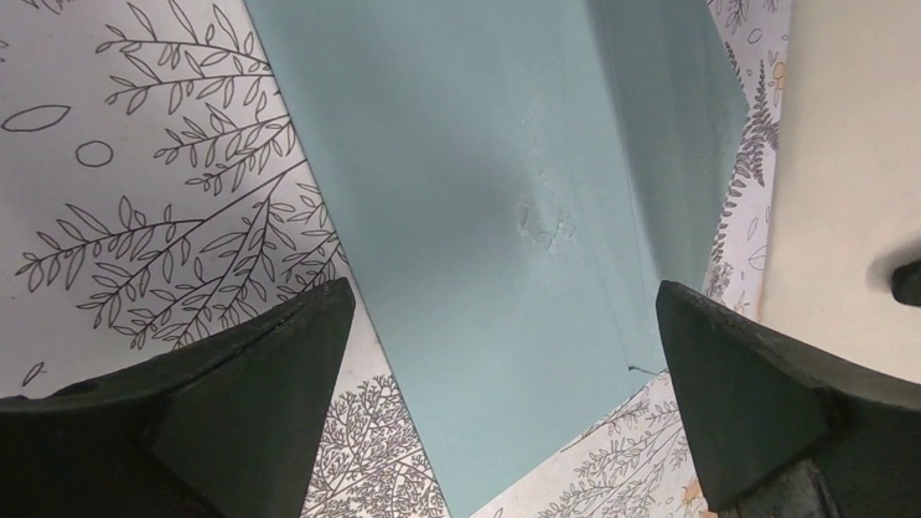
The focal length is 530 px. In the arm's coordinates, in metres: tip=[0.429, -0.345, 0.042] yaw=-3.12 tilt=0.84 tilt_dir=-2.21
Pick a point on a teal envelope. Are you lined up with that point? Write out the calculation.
Teal envelope: pixel (505, 71)
Spot straight below the gripper: (449, 267)
Offset right in the image ≈ 0.019 m
Offset up in the image ≈ 0.062 m
Image right, in the arm's axes = (cos(yaw), sin(yaw)) = (cos(-3.12), sin(-3.12)) = (-1.000, -0.022)
Image up, in the arm's axes = (-sin(yaw), cos(yaw)) = (0.022, -1.000)
Move = offset right × image right + offset up × image up = 0.019 × (-1.000, -0.022) + 0.062 × (0.022, -1.000) = (-0.018, -0.062) m
New position = tip + move = (0.429, -0.345) + (-0.018, -0.062) = (0.411, -0.407) m
Distance to move = √((-0.018)² + (-0.062)²) = 0.065 m
Lined up (within 0.02 m)? 0.065 ≥ 0.02, so no
